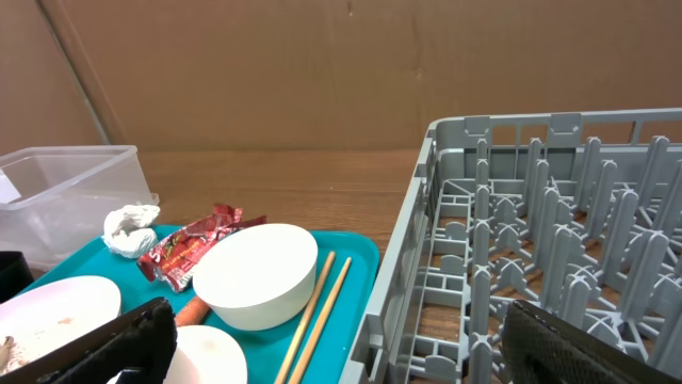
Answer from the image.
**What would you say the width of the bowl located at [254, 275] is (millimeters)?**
112mm

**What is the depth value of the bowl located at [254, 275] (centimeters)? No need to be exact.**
33cm

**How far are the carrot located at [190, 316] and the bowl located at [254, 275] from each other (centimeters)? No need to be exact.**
7cm

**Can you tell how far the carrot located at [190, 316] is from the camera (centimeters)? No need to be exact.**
32cm

